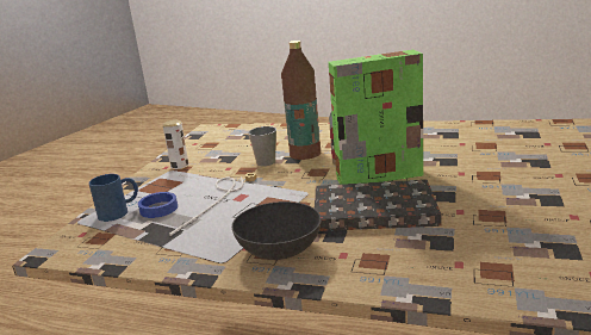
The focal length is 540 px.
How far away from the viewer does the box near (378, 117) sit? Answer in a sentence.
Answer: It's about 1.23 m away.
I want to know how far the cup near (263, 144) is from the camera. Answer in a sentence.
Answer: It's roughly 1.43 m from the lens.
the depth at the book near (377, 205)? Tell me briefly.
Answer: Estimated at 1.12 m.
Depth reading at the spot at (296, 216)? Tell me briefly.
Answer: 1.09 m or so.
